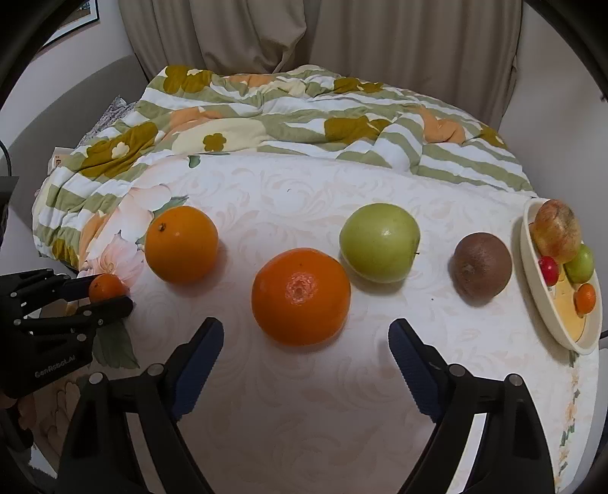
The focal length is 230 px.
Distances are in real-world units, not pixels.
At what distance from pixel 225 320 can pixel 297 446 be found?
98mm

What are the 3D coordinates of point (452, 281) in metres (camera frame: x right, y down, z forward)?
(0.120, 0.018, 0.163)

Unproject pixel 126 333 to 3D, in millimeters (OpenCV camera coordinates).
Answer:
(-147, 61, 144)

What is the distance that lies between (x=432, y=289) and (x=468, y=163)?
2.148 feet

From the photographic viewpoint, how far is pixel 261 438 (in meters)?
0.112

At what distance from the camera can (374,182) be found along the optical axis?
21.8 cm

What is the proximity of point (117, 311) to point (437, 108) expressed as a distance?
46.76 inches

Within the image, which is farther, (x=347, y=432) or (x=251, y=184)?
(x=251, y=184)

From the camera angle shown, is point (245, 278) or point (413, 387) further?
point (245, 278)

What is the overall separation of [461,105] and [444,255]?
1.391 metres

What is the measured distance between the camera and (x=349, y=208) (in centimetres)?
20.2

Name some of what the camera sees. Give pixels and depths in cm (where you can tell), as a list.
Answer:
- brown kiwi [482, 268]: 13.2 cm
- striped flowered quilt [266, 114]: 66.6 cm
- reddish apple [557, 232]
- deep-orange fruit [300, 296]: 11.6 cm
- tablecloth [304, 410]: 12.2 cm
- cream plate [540, 289]

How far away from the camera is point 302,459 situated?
104 mm

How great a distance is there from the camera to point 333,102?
68.3cm

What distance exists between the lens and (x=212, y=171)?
23.5 centimetres

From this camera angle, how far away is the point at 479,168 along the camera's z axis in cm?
53.5

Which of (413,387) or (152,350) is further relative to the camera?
(152,350)

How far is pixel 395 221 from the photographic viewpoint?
0.133 metres
